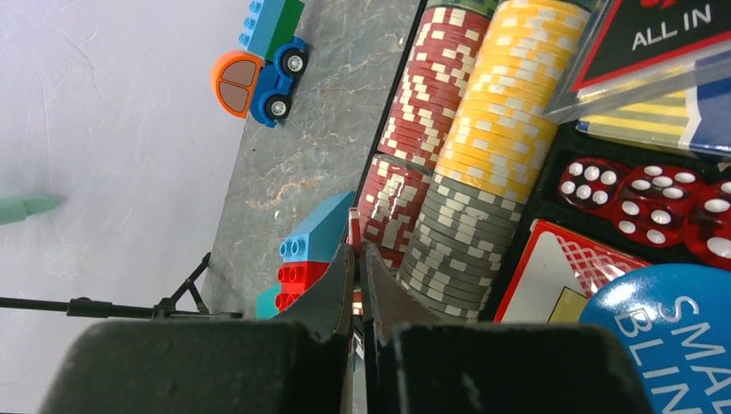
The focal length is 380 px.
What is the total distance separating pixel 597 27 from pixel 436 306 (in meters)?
0.11

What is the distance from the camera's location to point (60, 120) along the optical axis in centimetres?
48.3

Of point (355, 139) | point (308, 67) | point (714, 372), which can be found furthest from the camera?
point (308, 67)

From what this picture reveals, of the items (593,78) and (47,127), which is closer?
(593,78)

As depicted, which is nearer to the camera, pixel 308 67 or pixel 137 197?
pixel 308 67

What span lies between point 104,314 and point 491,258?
460 millimetres

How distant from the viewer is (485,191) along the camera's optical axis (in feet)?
0.45

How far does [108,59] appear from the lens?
19.22 inches

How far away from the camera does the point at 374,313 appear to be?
81mm

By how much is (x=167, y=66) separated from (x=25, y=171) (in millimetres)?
223

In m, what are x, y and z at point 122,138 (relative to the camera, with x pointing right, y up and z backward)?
(-0.335, 0.094, -0.523)

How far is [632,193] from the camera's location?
4.29 inches

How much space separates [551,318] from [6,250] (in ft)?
2.10

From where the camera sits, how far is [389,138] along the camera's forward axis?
17.7 cm

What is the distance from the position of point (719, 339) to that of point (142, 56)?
2.002ft

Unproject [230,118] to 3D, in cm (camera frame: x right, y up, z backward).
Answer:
(-20.5, 13.5, -57.9)

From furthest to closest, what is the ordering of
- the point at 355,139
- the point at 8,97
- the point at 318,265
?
the point at 8,97, the point at 355,139, the point at 318,265

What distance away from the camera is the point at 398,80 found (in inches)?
8.00

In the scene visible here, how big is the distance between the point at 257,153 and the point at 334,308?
40.9 cm

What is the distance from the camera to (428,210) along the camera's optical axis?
0.15 m

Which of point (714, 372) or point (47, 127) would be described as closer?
point (714, 372)

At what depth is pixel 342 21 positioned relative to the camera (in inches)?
13.50

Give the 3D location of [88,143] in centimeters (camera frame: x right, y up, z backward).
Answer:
(-37.0, 8.5, -50.5)
